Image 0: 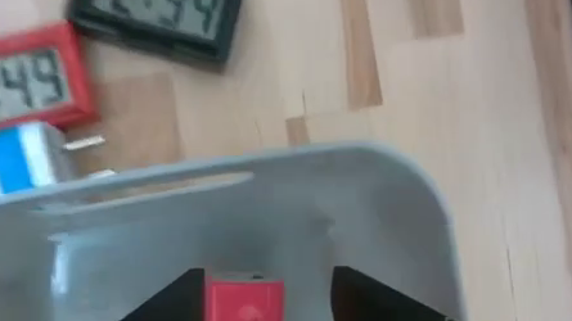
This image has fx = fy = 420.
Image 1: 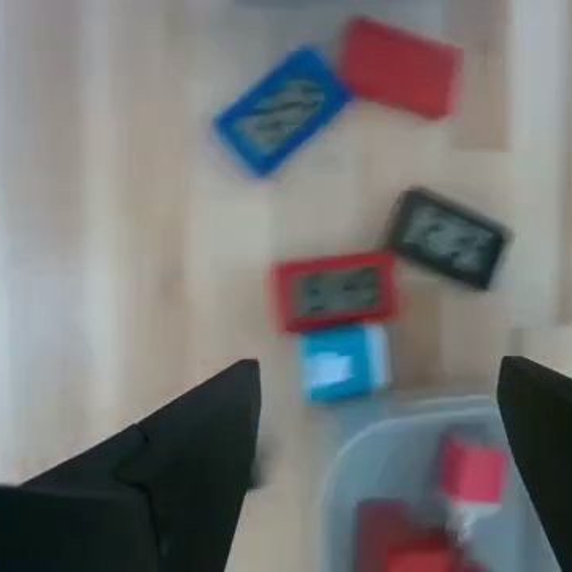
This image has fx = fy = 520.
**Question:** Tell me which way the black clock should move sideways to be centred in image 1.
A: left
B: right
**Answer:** A: left

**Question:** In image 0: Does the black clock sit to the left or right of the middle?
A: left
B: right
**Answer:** A: left

